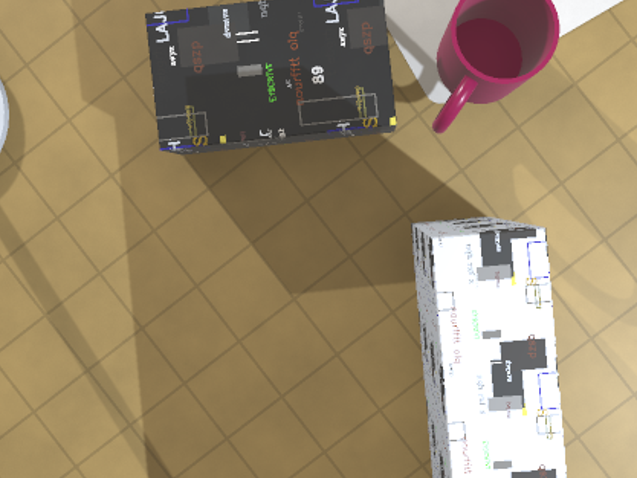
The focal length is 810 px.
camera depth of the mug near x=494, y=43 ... 586 mm
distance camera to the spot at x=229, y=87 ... 539 mm
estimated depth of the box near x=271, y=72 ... 537 mm
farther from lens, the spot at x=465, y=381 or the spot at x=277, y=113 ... the spot at x=277, y=113
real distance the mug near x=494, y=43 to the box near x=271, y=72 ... 171 mm
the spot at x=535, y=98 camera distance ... 591 mm
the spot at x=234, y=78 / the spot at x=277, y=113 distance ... 37 mm
